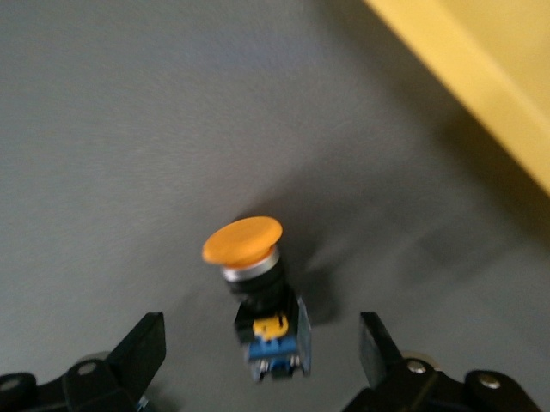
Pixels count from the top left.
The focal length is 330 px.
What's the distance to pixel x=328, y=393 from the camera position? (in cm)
21 cm
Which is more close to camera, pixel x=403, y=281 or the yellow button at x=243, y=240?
The yellow button at x=243, y=240
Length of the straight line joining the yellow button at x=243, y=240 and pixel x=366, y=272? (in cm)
7 cm
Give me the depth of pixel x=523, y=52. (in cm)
14 cm
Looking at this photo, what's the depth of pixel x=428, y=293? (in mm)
183 mm
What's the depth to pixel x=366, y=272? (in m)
0.18 m
